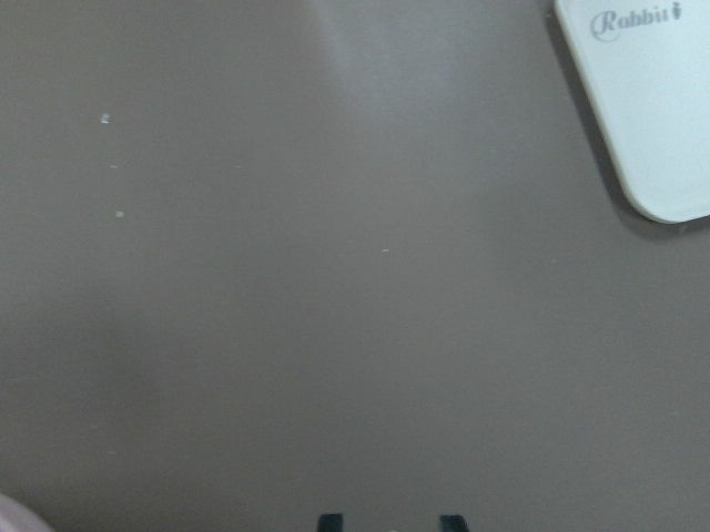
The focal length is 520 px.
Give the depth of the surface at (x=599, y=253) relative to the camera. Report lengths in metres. 0.366 metres
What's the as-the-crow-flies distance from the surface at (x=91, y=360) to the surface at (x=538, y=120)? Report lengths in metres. 0.350 metres
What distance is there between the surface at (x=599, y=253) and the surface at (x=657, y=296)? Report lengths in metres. 0.050 metres
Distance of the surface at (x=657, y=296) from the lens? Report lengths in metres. 0.363 metres
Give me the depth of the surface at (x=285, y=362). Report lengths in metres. 0.326 metres
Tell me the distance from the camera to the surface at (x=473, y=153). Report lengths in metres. 0.375 metres
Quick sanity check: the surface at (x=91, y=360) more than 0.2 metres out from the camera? Yes
